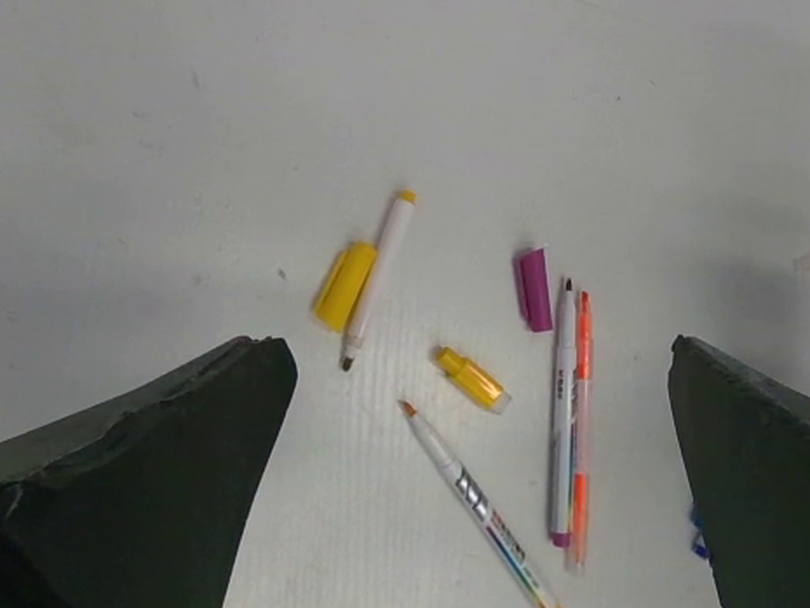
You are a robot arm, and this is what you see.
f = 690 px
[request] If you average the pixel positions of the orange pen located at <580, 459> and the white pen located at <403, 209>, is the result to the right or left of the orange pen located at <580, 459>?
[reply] left
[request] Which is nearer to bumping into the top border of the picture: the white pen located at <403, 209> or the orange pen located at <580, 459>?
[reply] the white pen
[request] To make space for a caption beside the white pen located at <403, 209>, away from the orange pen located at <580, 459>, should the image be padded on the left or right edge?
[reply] left
